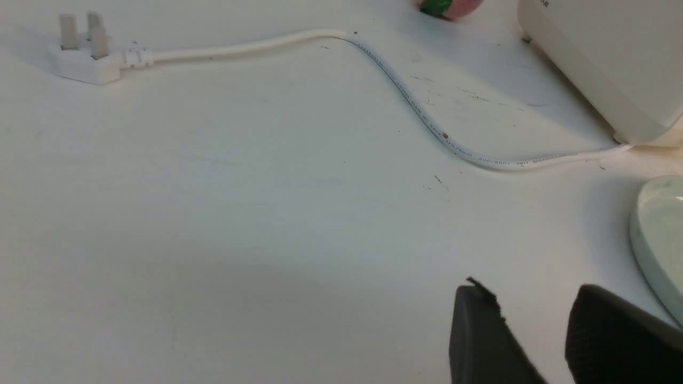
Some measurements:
what is distance between pixel [400, 336] and pixel [666, 111]
Answer in millimeters. Answer: Taking depth into account, pixel [400, 336] and pixel [666, 111] are 287 millimeters apart.
what is distance between pixel [528, 341] and pixel [429, 301]
Answer in millimeters. Answer: Taking depth into account, pixel [528, 341] and pixel [429, 301] are 52 millimeters apart.
what is distance between pixel [262, 84] and pixel [200, 345]
Answer in millimeters. Answer: Taking depth into account, pixel [262, 84] and pixel [200, 345] are 179 millimeters apart.
Looking at this photo, what's the depth of pixel [429, 301]? Answer in millimeters. Answer: Looking through the camera, pixel [429, 301] is about 230 millimeters away.
the depth at pixel [666, 111]? Answer in millimeters. Answer: The camera depth at pixel [666, 111] is 358 millimeters.
What's the depth of pixel [528, 341] in this frame? Answer in millimeters. Answer: The photo places pixel [528, 341] at a depth of 233 millimeters.
